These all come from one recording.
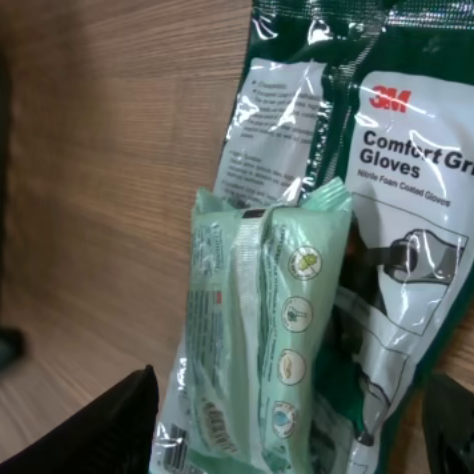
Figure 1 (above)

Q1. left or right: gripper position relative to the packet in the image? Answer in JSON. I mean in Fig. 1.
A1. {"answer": "left"}

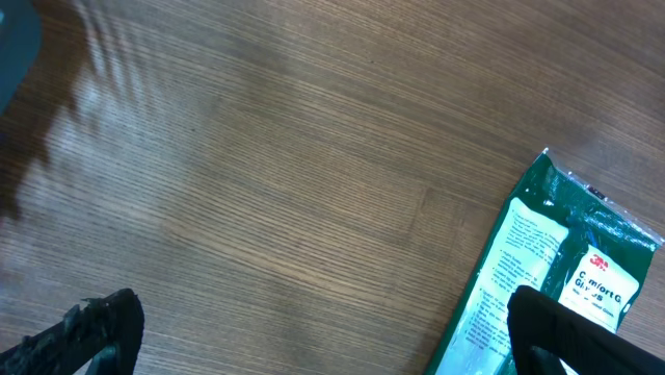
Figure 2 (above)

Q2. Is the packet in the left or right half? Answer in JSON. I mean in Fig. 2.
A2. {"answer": "right"}

